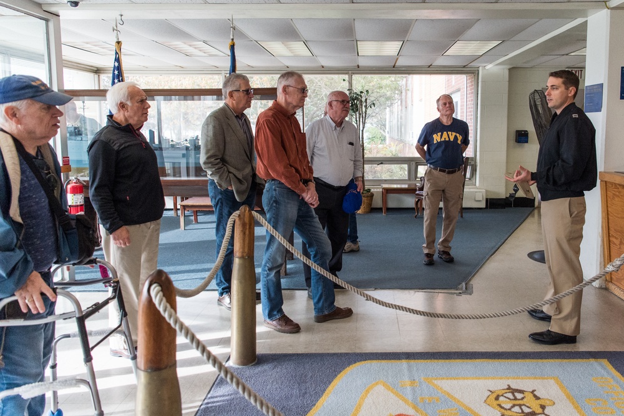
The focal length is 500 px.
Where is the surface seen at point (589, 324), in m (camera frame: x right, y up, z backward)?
(1.98, -0.83, -3.58)

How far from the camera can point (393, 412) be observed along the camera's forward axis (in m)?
2.42

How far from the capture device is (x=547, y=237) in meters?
3.24

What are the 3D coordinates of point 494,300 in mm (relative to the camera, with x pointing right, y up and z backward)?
(1510, -767, -4145)

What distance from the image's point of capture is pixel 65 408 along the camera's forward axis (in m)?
2.56

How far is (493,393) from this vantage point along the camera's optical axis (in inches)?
102

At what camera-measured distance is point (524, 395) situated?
2555 millimetres

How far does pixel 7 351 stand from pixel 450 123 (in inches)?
184

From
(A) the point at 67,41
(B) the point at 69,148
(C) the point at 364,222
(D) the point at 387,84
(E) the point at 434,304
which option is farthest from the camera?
(D) the point at 387,84

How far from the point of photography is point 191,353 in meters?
3.20

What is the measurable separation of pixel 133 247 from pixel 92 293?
1936 millimetres

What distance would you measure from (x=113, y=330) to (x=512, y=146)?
9.15 meters

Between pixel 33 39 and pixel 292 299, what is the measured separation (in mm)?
3393

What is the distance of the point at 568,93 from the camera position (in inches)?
125

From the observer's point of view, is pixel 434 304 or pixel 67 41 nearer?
pixel 434 304

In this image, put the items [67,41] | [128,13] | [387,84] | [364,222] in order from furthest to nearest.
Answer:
[387,84], [364,222], [67,41], [128,13]

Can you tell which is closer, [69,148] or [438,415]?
[438,415]

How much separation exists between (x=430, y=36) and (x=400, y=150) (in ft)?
11.9

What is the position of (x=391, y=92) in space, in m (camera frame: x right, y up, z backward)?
(1.59, 2.30, -10.02)

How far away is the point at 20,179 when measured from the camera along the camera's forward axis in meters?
1.83

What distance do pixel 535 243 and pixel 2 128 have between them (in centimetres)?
615

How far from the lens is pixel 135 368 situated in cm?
259

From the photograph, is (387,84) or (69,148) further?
(387,84)
